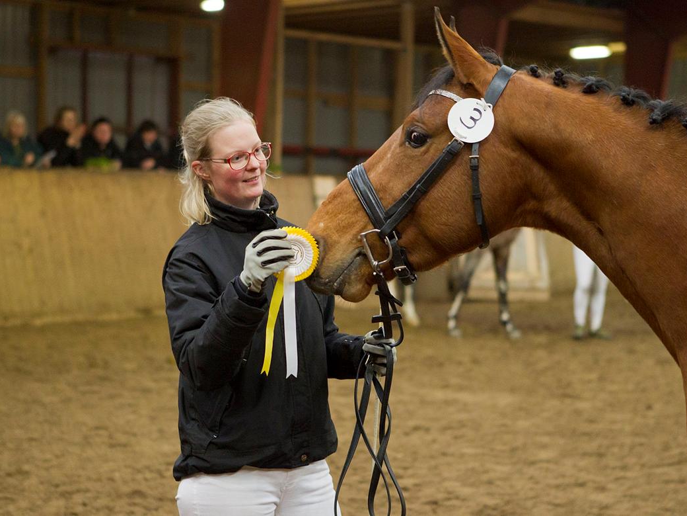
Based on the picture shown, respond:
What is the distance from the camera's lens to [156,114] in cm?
1747

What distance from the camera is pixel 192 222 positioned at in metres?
2.61

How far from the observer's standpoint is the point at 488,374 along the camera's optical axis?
8.16m

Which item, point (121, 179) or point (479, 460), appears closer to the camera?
point (479, 460)

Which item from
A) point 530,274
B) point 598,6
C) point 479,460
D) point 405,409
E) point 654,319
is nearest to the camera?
point 654,319

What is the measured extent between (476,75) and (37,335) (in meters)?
7.98

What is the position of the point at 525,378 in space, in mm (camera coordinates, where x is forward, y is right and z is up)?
(8003, 1768, -1171)

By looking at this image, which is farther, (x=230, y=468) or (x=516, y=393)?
(x=516, y=393)

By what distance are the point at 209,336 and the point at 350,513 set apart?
2.47m

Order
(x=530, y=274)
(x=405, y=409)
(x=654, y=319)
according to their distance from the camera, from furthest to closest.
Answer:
(x=530, y=274) → (x=405, y=409) → (x=654, y=319)

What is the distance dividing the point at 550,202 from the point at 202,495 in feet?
4.27

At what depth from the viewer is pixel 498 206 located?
226 centimetres

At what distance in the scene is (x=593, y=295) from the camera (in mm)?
10346

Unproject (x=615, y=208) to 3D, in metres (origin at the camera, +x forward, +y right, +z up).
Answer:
(2.18, 0.72, 0.13)

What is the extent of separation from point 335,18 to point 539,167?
52.4 ft

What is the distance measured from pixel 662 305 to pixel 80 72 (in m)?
15.7

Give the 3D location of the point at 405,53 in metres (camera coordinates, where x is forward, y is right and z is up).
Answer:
(14.71, 1.10, 3.65)

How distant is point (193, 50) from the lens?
17.7 metres

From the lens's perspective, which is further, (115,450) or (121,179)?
(121,179)

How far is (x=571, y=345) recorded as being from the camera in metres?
9.95

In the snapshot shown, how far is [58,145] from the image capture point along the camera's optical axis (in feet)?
37.3

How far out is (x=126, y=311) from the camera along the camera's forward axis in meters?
10.5

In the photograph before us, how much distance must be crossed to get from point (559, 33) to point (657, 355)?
1164 centimetres
